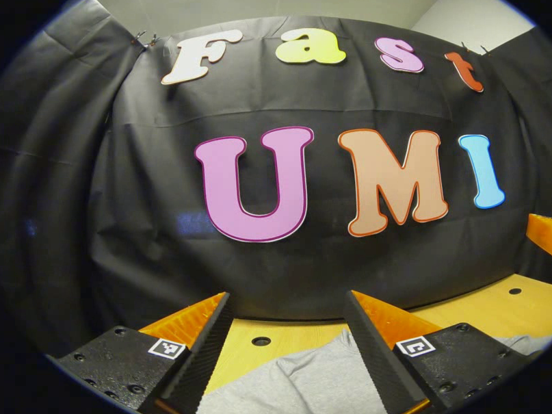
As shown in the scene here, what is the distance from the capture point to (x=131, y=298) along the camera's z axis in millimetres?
522

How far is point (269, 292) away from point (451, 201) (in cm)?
60.1

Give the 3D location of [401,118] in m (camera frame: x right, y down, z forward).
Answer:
(0.372, -0.295, 0.523)

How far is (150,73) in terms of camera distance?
22.90 inches

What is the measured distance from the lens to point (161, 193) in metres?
0.56

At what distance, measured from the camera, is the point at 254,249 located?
1.829ft

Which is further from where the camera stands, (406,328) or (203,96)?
(203,96)

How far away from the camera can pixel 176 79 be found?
1.924ft

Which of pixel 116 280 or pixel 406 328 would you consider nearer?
pixel 406 328

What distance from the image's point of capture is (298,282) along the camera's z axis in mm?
551

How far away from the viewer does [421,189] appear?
50.1 centimetres

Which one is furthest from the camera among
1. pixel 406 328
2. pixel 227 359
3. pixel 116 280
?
pixel 116 280

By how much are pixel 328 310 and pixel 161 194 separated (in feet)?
1.97

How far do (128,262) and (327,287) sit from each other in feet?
1.92

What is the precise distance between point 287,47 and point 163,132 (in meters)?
0.53

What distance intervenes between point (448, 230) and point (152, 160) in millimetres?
884

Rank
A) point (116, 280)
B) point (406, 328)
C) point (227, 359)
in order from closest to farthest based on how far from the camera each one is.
point (406, 328)
point (227, 359)
point (116, 280)

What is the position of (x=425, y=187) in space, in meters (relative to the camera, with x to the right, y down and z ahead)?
(0.411, -0.055, 0.499)

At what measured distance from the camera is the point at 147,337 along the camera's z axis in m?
0.07

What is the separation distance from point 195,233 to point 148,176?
236mm

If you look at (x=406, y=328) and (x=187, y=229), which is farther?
(x=187, y=229)

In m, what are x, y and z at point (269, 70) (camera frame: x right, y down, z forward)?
(-0.027, -0.491, 0.569)

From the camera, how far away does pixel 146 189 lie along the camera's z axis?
55.6 centimetres
